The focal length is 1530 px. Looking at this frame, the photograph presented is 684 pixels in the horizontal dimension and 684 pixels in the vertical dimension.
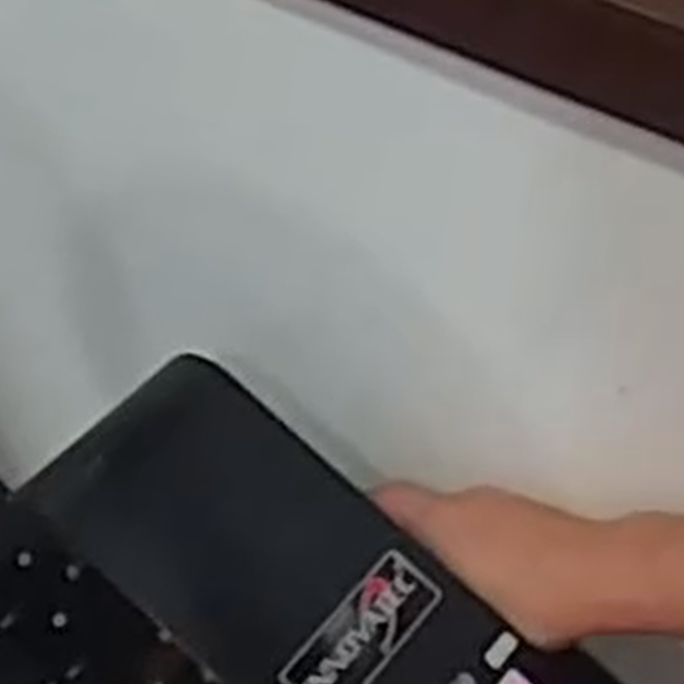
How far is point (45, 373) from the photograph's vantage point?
3.019ft

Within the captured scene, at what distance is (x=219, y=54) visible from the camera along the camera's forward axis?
68.3 cm

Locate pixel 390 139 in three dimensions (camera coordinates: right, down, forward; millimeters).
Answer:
(21, -87, 653)

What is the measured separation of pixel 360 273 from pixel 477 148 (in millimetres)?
117

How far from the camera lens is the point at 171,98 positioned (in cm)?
72.2

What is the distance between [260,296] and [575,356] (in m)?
0.178

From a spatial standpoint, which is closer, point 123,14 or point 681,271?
point 681,271

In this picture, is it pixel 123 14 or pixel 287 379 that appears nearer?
pixel 123 14

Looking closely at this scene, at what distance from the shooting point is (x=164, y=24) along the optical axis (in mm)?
690

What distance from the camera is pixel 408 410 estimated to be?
75.7cm

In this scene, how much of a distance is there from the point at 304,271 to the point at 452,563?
0.513 feet

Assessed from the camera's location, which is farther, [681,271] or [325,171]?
[325,171]

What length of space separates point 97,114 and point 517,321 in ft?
0.784

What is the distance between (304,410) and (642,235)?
25.6 cm

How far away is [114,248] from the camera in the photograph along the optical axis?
81.8cm

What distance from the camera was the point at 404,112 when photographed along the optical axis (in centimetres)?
63.6

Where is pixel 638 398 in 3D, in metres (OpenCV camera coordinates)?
(0.130, 0.025, 0.669)

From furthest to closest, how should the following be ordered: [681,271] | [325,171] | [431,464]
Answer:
[431,464] → [325,171] → [681,271]

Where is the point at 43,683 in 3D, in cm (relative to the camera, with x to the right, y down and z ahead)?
(-14.3, 16.3, 75.9)

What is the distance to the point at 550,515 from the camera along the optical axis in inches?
28.46

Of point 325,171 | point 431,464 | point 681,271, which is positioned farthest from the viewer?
point 431,464

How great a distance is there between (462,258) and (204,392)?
5.33 inches

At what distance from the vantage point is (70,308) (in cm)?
86.9
